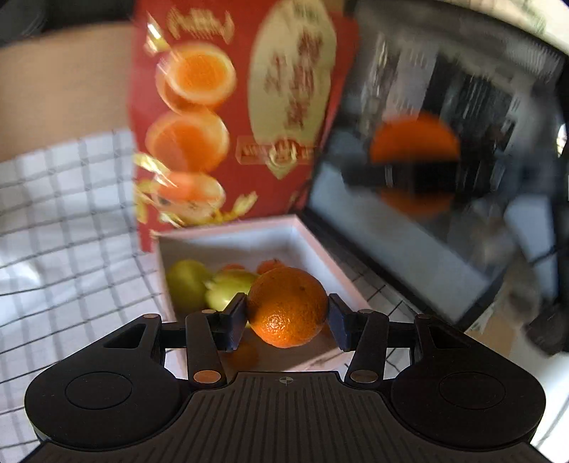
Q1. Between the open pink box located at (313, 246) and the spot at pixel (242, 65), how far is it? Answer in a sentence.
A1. The distance from the spot at pixel (242, 65) to the open pink box located at (313, 246) is 23.5 centimeters.

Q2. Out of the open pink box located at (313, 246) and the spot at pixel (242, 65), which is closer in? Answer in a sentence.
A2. Between the spot at pixel (242, 65) and the open pink box located at (313, 246), the nearer to the camera turns out to be the spot at pixel (242, 65).

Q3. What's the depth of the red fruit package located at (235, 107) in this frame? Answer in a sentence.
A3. The depth of the red fruit package located at (235, 107) is 25.3 centimeters.

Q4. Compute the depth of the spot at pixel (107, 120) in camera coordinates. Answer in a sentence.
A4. In this image, the depth of the spot at pixel (107, 120) is roughly 25.2 centimeters.

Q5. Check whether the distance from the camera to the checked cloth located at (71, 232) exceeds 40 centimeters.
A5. no

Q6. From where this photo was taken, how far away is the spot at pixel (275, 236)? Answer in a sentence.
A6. The spot at pixel (275, 236) appears at a camera distance of 37.0 centimeters.

